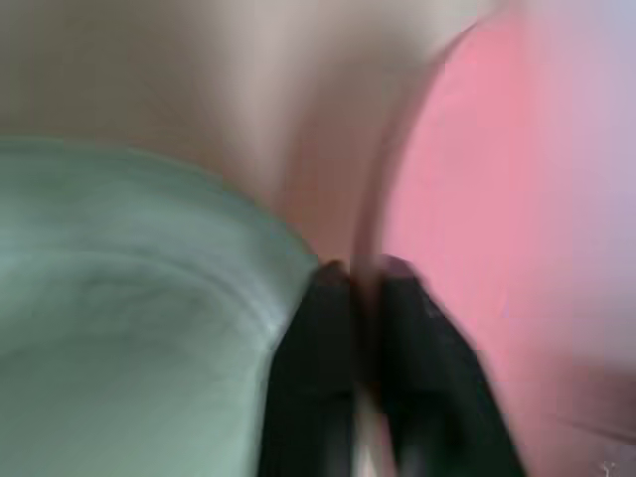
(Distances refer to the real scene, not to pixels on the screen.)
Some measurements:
| the point at (175, 43) to the point at (379, 424) dist | 12 cm |
| the point at (29, 62) range from camera | 9 cm |
| depth order the point at (387, 298) vs the point at (200, 316) - farther | the point at (200, 316) |
| estimated 3D distance, the point at (136, 321) to the point at (200, 316) | 2 cm |
| depth to the point at (236, 55) | 14 cm |
| viewer distance to the point at (379, 424) | 7 cm |
